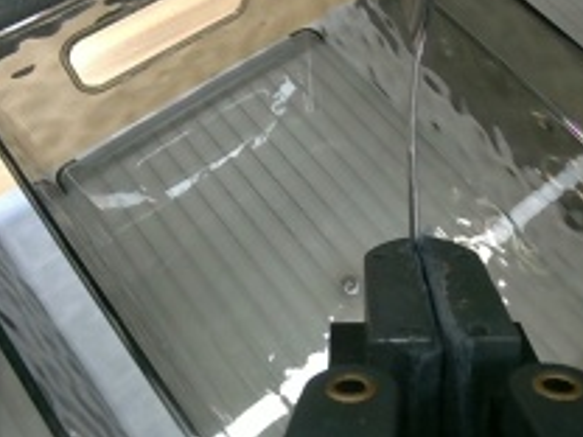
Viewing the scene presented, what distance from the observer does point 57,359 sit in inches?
8.72

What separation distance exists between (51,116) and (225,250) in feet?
0.299

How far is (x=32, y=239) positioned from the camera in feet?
0.909

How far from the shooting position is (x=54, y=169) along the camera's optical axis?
28.9 cm

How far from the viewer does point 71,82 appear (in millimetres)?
264

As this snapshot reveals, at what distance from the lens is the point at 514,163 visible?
9.66 inches

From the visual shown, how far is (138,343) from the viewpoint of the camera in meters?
0.250

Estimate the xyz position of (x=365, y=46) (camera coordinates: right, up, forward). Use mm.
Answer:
(38, 85, 304)

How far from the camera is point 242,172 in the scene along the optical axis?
0.939 ft

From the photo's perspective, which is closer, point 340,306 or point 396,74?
point 340,306

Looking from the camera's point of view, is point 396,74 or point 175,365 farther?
point 396,74

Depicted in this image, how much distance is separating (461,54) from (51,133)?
176 millimetres

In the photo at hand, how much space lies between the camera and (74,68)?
0.259m

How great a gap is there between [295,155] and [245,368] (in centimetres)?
10.2

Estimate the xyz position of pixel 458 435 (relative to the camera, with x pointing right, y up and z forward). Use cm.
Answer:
(2.1, -2.8, 7.4)

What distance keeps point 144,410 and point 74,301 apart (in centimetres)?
5.6

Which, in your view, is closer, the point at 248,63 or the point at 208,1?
the point at 208,1

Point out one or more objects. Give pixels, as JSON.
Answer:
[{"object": "spoon", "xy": [416, 79]}]
